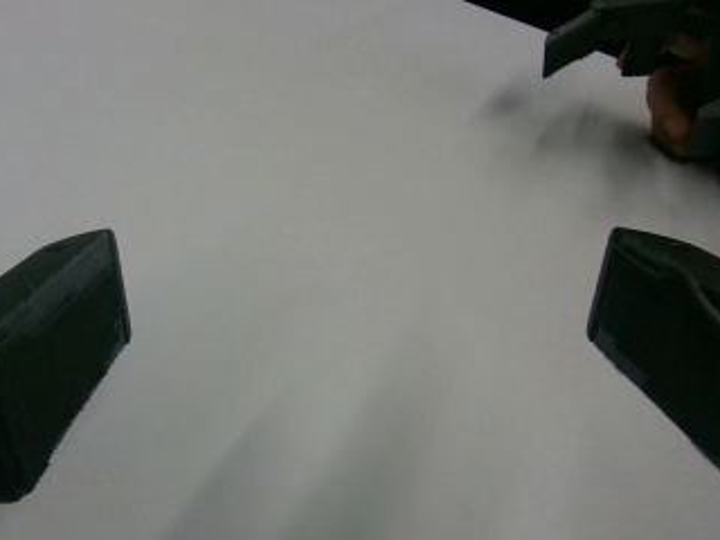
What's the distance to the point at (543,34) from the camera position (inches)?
I'd say 19.6 inches.
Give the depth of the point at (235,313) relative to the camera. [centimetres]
Estimated at 15.9 centimetres.
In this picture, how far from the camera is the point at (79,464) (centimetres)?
About 11.3 centimetres.
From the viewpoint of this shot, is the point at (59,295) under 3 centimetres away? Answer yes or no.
No
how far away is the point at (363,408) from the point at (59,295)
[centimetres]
I get 9.8 centimetres.
